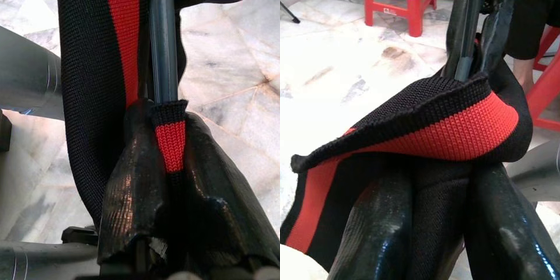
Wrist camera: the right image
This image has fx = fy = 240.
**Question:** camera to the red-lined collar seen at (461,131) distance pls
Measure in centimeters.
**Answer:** roughly 6.1 centimeters

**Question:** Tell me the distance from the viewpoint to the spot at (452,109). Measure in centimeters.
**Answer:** roughly 5.8 centimeters

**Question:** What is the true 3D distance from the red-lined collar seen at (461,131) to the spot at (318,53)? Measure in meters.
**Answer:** roughly 1.213 meters

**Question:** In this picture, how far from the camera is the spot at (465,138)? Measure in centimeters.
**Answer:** roughly 6.2 centimeters

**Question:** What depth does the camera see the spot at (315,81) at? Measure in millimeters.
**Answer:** roughly 1004 millimeters

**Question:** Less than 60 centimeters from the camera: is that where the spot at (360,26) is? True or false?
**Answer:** false

